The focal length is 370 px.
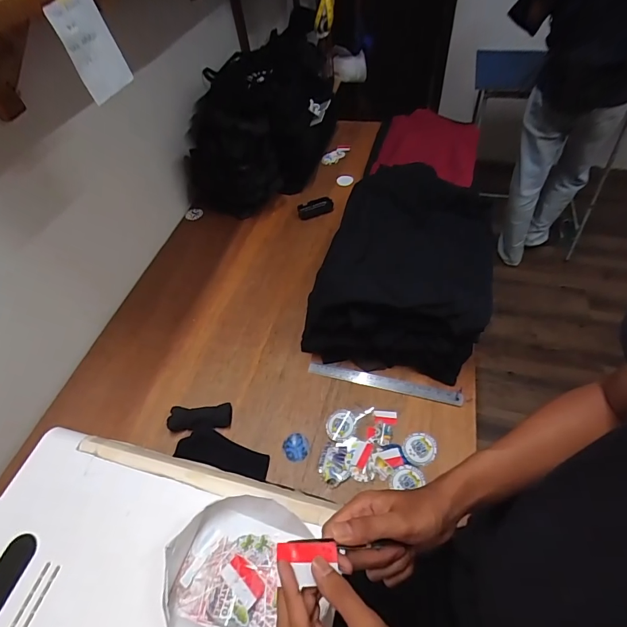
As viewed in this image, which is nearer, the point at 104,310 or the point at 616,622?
the point at 616,622

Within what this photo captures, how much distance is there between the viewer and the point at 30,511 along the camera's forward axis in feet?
1.748

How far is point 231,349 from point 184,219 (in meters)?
0.540

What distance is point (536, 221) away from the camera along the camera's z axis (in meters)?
2.018

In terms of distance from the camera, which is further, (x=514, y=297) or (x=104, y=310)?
(x=514, y=297)

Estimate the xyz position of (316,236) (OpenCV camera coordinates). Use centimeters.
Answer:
(0.9, -22.9, 111.9)

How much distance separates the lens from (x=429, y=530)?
0.348m

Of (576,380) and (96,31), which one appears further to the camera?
(576,380)

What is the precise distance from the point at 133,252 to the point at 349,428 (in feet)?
2.590

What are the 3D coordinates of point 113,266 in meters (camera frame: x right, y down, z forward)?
(-0.556, -0.130, 1.041)

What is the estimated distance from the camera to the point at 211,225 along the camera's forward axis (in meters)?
1.168

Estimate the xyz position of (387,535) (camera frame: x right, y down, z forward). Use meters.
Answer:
(0.067, 0.201, 0.339)

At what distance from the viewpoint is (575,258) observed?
2.113 meters

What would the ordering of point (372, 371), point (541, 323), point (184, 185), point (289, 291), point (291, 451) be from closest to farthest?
point (291, 451)
point (372, 371)
point (289, 291)
point (184, 185)
point (541, 323)

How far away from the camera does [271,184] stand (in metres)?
1.111

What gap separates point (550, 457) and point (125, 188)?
110.1 centimetres

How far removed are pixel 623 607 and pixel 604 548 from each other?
36mm

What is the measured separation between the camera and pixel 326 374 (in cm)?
82.8

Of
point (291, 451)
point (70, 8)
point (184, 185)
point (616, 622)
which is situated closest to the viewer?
point (616, 622)

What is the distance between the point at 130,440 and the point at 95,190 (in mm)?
635

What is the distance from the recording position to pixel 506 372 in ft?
5.477

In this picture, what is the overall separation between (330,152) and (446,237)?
64.7 cm

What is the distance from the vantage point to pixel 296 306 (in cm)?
98.4
